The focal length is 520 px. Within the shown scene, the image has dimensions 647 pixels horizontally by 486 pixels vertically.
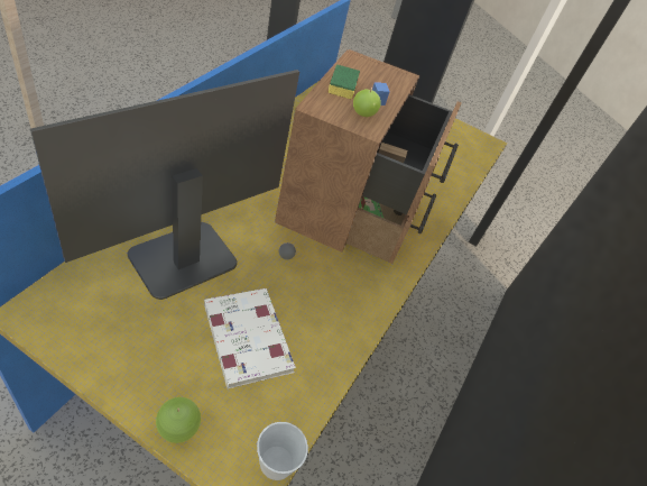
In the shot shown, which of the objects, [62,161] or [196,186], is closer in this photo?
[62,161]

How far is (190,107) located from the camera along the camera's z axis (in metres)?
0.93

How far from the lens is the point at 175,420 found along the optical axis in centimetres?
90.8

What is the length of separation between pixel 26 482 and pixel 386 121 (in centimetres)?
135.6

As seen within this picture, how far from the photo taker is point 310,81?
6.316 feet

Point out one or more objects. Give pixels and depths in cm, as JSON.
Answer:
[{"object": "cup", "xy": [282, 450], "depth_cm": 97.9}, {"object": "book", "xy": [248, 338], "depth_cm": 110.6}, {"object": "monitor", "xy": [166, 175], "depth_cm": 101.1}, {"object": "sponge", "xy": [343, 81], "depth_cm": 118.8}]

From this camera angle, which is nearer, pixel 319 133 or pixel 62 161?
pixel 62 161

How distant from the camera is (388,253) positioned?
1327mm

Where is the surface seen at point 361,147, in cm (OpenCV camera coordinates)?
(8.1, -20.5, 112.4)

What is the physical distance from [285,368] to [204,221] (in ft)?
1.53

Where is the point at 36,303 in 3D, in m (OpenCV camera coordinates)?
(-0.609, 0.128, 1.081)

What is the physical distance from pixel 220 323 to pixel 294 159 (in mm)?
412

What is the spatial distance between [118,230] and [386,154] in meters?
0.68

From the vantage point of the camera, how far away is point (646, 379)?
604 mm

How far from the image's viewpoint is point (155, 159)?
966 mm

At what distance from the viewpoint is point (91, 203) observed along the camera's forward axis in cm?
94.2

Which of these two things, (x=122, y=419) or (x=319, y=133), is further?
(x=319, y=133)

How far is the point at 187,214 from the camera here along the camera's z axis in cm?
108.9
